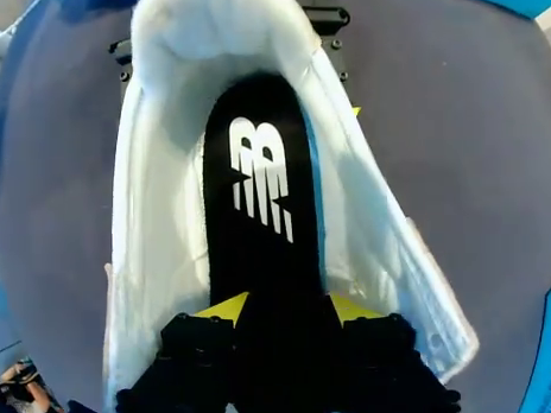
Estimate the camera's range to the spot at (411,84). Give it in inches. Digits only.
6.2

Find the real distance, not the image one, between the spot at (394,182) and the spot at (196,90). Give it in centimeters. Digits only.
13.4

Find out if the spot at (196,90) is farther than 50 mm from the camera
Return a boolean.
true

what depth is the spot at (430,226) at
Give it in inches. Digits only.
6.1

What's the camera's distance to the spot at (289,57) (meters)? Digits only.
0.068

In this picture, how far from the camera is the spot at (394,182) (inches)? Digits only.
6.1

